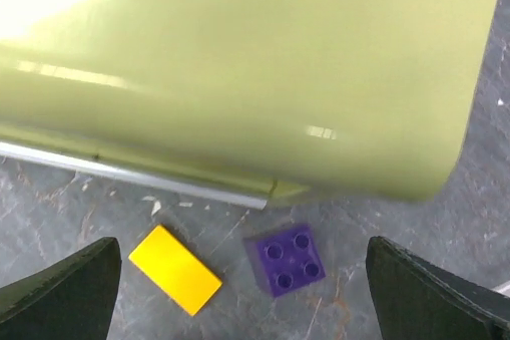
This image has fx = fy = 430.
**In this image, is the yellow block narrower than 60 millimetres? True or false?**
true

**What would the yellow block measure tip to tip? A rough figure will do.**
close to 50 millimetres

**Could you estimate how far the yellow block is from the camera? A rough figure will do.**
I'd estimate 243 millimetres.

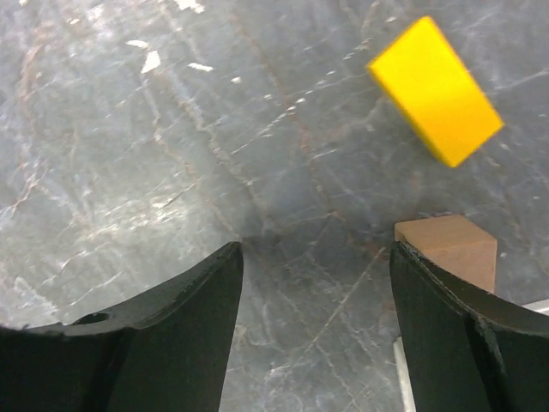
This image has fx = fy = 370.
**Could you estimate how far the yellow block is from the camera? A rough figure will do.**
I'd estimate 129 millimetres.

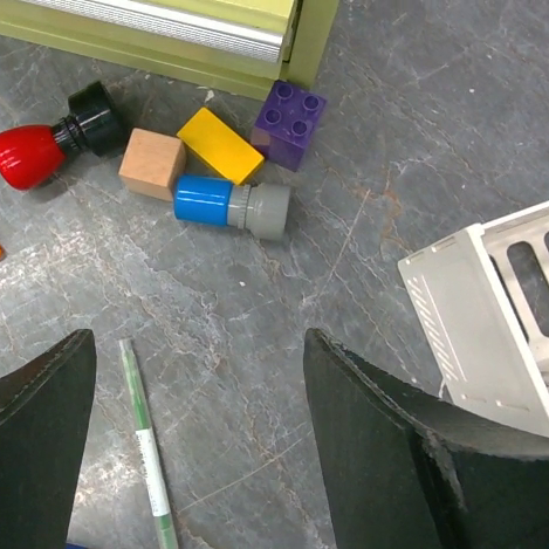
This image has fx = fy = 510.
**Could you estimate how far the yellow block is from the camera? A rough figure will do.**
I'd estimate 305 millimetres.

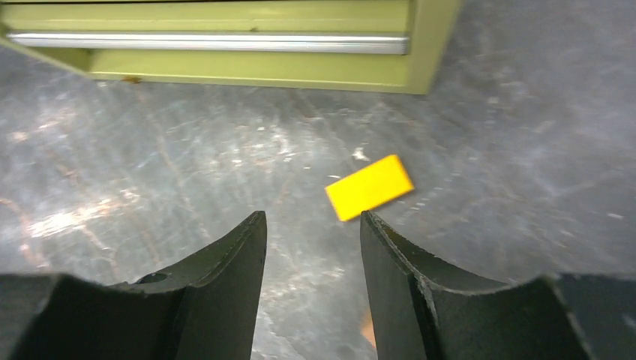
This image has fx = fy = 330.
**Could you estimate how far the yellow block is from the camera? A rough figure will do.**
I'd estimate 210 millimetres.

